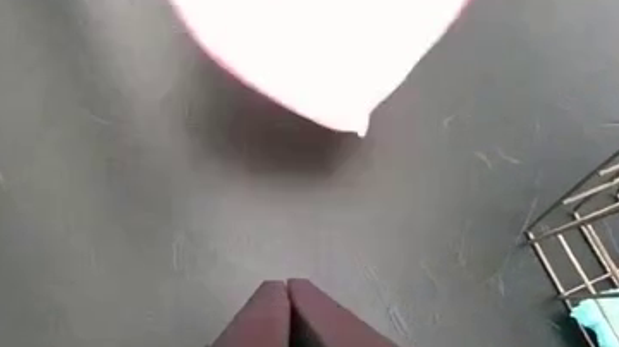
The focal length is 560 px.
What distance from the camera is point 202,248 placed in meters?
0.26

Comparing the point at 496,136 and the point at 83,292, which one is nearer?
the point at 83,292

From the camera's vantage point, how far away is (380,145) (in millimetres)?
294

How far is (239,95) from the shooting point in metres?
0.29

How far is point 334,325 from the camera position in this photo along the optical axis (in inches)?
3.25

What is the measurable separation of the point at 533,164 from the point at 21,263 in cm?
26.2

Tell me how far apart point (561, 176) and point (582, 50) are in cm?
7.6

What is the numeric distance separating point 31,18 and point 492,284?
27.7 centimetres

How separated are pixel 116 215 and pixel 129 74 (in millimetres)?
77

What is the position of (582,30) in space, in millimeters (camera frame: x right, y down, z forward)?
(147, -78, 333)

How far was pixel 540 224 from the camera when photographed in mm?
292

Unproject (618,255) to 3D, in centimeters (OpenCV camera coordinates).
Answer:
(14.8, 4.0, 29.1)

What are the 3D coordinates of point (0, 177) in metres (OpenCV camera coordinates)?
(-0.156, 0.002, 0.261)

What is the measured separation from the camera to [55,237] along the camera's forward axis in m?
0.26

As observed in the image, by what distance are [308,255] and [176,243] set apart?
6.5 cm

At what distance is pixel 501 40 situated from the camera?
32.4cm

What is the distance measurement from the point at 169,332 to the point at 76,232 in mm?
67

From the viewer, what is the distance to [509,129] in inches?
12.08

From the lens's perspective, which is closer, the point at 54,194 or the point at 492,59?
the point at 54,194

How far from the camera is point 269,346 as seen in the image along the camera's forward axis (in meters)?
0.07
